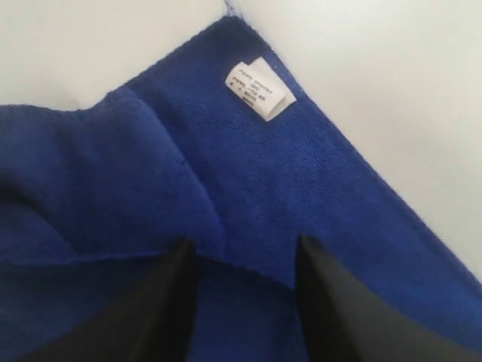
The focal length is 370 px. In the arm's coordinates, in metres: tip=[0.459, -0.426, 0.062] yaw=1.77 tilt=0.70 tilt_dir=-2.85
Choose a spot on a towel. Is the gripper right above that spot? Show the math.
Towel: at (302, 173)
Spot straight below the gripper: (247, 267)
Gap right in the picture ≈ 0.021 m
Gap up in the picture ≈ 0.034 m
Picture right, in the arm's axes = (cos(yaw), sin(yaw)) = (cos(1.77), sin(1.77)) = (-0.198, 0.980)
Picture up, in the arm's axes = (-sin(yaw), cos(yaw)) = (-0.980, -0.198)
Move = gap right × picture right + gap up × picture up = 0.021 × (-0.198, 0.980) + 0.034 × (-0.980, -0.198) = (-0.037, 0.014) m
Target = tip + move = (0.459, -0.426) + (-0.037, 0.014) = (0.422, -0.412) m
Distance to move = √((-0.037)² + 0.014²) = 0.040 m
Lined up (within 0.02 m)? 0.040 ≥ 0.02, so no
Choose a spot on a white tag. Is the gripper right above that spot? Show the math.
White tag: at (260, 88)
Spot straight below the gripper: (247, 267)
Gap right in the picture ≈ 0.006 m
Gap up in the picture ≈ 0.068 m
Picture right, in the arm's axes = (cos(yaw), sin(yaw)) = (cos(1.77), sin(1.77)) = (-0.198, 0.980)
Picture up, in the arm's axes = (-sin(yaw), cos(yaw)) = (-0.980, -0.198)
Move = gap right × picture right + gap up × picture up = 0.006 × (-0.198, 0.980) + 0.068 × (-0.980, -0.198) = (-0.068, -0.008) m
Target = tip + move = (0.459, -0.426) + (-0.068, -0.008) = (0.391, -0.434) m
Distance to move = √((-0.068)² + (-0.008)²) = 0.068 m
Lined up (within 0.02 m)? 0.068 ≥ 0.02, so no
